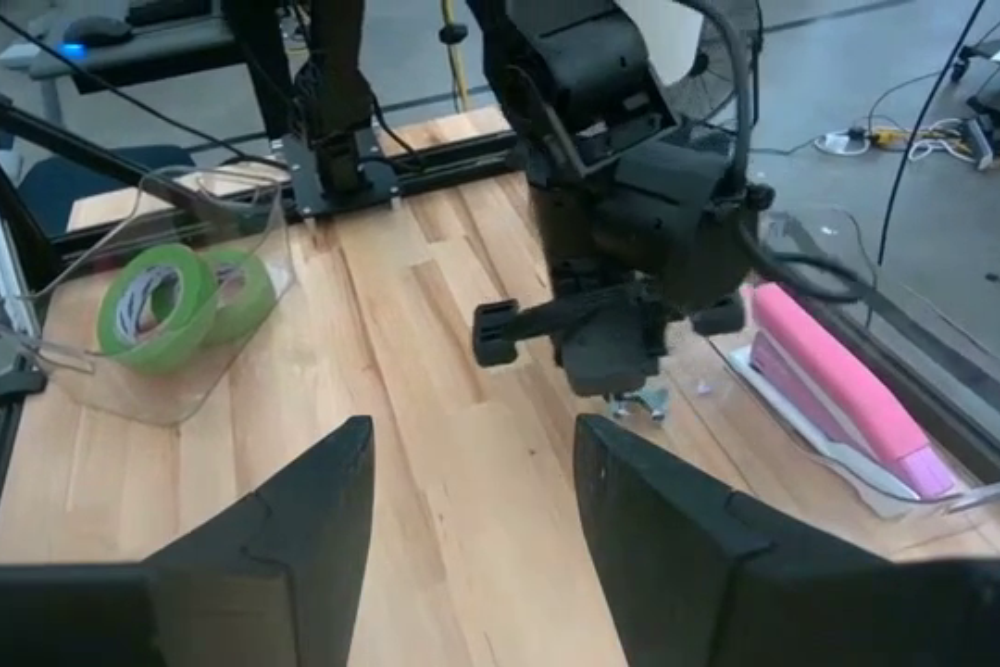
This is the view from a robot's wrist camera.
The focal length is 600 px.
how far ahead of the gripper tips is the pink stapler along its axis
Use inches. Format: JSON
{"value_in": 11.1}
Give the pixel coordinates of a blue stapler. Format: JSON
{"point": null}
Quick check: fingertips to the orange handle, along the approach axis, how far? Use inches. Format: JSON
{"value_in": null}
